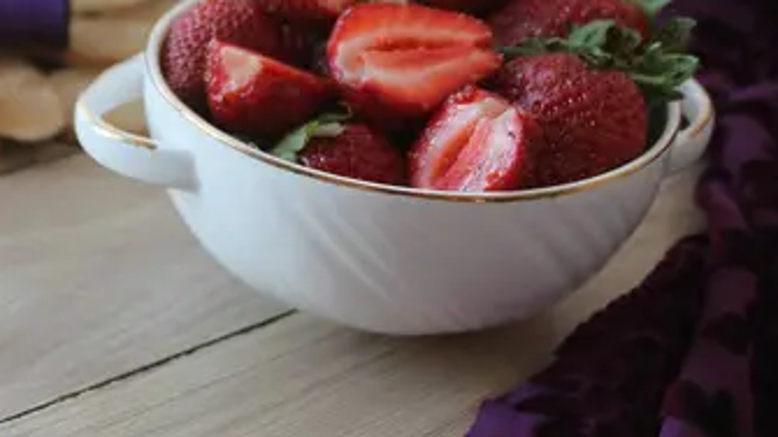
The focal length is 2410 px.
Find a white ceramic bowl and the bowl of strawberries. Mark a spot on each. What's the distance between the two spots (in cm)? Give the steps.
White ceramic bowl: pixel (377, 221), depth ≈ 58.8 cm
Bowl of strawberries: pixel (405, 117), depth ≈ 60.5 cm
Gap across the image ≈ 2.7 cm
Depth gap = 60.5 - 58.8 = 1.7 cm
Total distance = √(gap across the image² + depth gap²) = √(2.7² + 1.7²) = 3.2 cm
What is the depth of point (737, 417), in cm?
60.0
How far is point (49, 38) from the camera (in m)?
0.778
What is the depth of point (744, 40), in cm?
77.9
